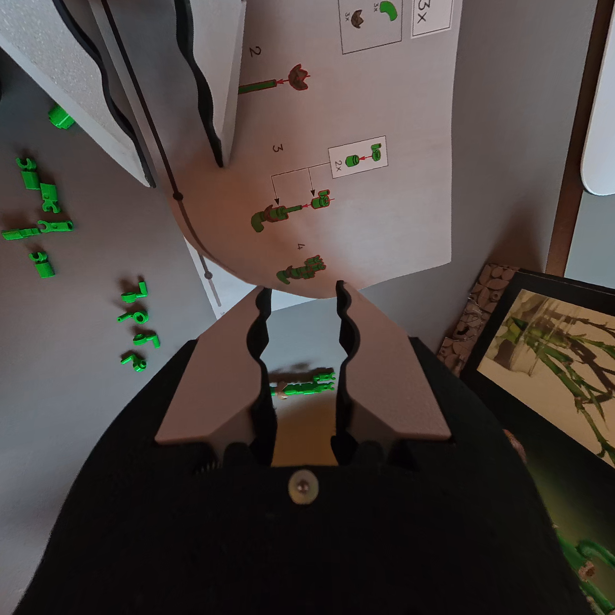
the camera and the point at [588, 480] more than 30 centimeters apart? No
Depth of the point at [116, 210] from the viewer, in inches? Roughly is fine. Approx. 6 inches
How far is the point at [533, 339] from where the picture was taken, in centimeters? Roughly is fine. Approx. 16 centimeters
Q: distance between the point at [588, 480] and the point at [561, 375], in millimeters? Approx. 50 millimeters
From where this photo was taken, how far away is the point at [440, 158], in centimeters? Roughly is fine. Approx. 17 centimeters
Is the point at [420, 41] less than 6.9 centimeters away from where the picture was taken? No
